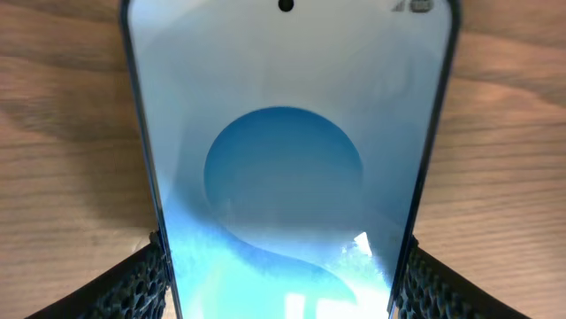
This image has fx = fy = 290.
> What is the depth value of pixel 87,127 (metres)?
0.087m.
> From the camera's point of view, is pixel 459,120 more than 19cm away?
No.
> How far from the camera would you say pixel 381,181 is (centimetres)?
8.6cm.
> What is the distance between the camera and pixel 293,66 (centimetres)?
7.6cm.
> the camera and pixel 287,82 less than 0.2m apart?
Yes.
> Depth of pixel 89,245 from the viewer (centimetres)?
9.9cm.
